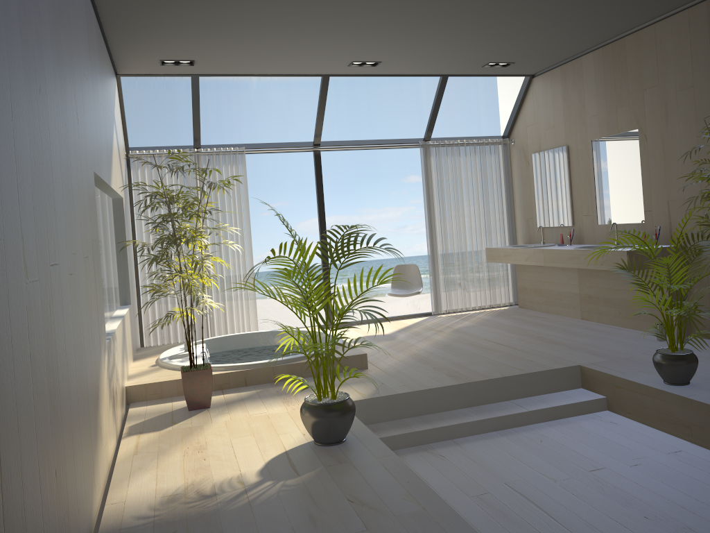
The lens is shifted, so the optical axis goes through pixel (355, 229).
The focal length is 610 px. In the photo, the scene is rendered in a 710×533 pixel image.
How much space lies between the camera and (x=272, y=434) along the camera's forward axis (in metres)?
3.49

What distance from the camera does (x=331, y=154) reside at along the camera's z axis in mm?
17529

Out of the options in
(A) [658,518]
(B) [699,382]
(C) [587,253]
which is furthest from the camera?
(C) [587,253]

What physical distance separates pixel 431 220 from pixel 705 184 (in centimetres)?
309

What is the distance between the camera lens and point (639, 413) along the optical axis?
3.98m

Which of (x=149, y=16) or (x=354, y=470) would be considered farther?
(x=149, y=16)

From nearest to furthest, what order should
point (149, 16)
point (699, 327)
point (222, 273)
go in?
point (149, 16) → point (699, 327) → point (222, 273)

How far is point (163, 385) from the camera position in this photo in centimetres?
446

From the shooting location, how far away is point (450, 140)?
7.42 meters

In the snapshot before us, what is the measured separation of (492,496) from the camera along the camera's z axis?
10.1 ft

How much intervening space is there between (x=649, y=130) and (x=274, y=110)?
42.6 feet

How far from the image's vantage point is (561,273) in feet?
21.9

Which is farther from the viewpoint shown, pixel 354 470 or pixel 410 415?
pixel 410 415

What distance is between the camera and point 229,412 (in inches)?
157

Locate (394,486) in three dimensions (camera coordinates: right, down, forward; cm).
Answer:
(17, 112, 267)

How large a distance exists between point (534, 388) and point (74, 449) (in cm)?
322

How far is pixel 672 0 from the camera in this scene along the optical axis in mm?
4896

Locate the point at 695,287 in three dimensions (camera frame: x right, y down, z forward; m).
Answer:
(2.86, 0.49, 5.16)

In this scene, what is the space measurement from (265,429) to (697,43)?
14.6ft

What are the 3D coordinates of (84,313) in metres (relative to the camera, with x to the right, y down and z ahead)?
(-1.19, 0.37, 2.70)

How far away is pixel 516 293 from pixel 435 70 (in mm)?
2963

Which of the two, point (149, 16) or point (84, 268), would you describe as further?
point (149, 16)

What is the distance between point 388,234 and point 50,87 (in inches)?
612
